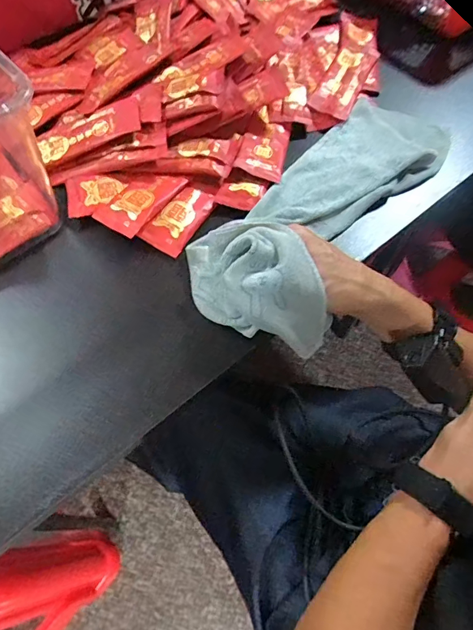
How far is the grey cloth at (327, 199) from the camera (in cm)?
41.3
